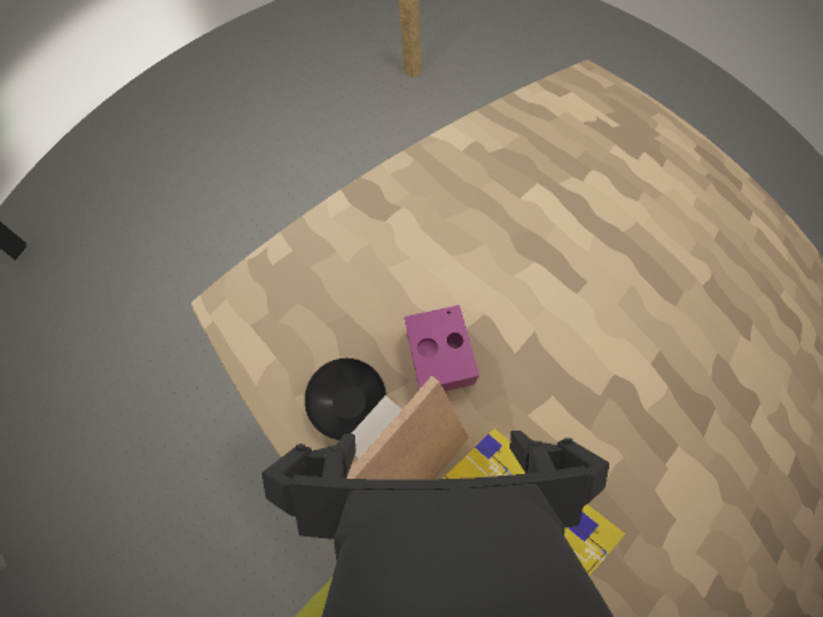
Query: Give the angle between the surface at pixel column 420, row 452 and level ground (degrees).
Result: ~74°.
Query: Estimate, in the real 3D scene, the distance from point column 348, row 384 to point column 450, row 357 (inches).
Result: ~6 inches.
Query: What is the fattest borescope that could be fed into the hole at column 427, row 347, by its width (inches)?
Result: ~1 inch.
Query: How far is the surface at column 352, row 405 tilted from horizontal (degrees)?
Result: ~1°.
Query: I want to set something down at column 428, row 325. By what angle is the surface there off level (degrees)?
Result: ~0°.
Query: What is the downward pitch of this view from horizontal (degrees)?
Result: ~66°.
